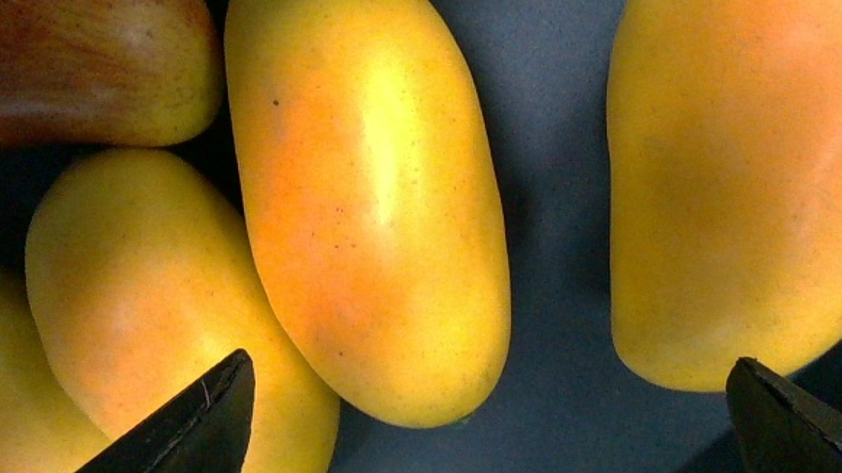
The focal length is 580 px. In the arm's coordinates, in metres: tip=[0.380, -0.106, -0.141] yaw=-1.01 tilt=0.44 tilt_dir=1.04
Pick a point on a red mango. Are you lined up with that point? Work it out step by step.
Red mango: at (82, 22)
Where the gripper would land: (510, 321)
Error right in the picture ≈ -0.096 m
Error up in the picture ≈ 0.067 m
Picture right, in the arm's axes = (cos(yaw), sin(yaw)) = (cos(-1.01), sin(-1.01)) = (0.532, -0.847)
Picture up, in the arm's axes = (-sin(yaw), cos(yaw)) = (0.847, 0.532)
Move = error right × picture right + error up × picture up = -0.096 × (0.532, -0.847) + 0.067 × (0.847, 0.532) = (0.006, 0.117) m
New position = tip + move = (0.380, -0.106) + (0.006, 0.117) = (0.386, 0.011) m
Distance to move = √(0.006² + 0.117²) = 0.117 m
Lined up (within 0.02 m)? 0.117 ≥ 0.02, so no
